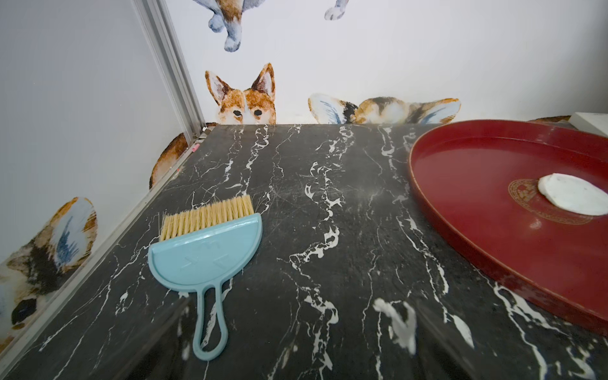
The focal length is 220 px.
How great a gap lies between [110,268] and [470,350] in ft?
0.961

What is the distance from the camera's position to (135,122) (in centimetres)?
33.1

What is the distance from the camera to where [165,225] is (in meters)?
0.248

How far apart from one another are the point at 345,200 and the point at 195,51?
396 mm

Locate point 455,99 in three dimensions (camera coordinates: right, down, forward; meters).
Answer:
(0.285, -0.161, 0.411)

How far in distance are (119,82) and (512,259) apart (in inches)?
20.16

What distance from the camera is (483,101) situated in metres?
0.408

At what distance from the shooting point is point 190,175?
328 mm

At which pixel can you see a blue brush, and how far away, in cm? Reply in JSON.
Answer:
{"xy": [207, 248], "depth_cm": 22.0}

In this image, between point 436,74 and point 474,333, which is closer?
point 474,333

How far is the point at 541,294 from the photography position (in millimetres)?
165

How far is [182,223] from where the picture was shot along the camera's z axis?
245 mm

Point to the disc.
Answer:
(575, 198)

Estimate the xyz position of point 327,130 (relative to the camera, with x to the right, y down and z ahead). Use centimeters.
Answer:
(4.4, -10.5, 40.9)

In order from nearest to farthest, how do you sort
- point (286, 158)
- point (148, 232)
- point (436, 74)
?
point (148, 232) < point (286, 158) < point (436, 74)

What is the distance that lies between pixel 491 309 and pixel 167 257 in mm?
289

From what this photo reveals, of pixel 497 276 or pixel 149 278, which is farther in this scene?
pixel 149 278

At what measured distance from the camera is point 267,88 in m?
0.441

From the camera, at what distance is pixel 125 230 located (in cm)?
25.7
